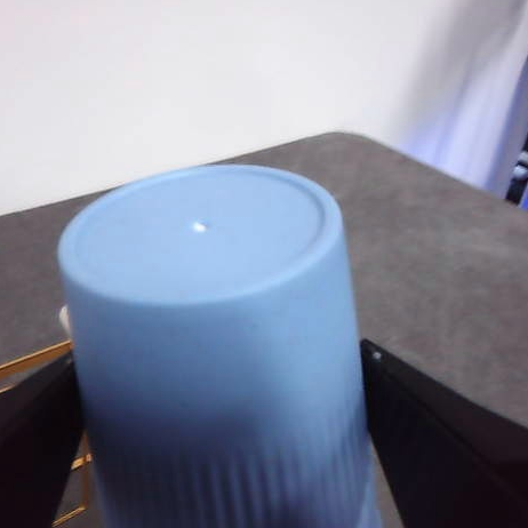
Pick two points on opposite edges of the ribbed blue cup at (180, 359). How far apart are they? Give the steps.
Real size ≈ 5.6 cm
Endpoints: (78, 372), (356, 338)
Size in pixels = sqrt((356 - 78)^2 + (372 - 338)^2) = 280 px
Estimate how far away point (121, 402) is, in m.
0.094
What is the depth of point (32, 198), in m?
0.636
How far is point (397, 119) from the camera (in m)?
0.953
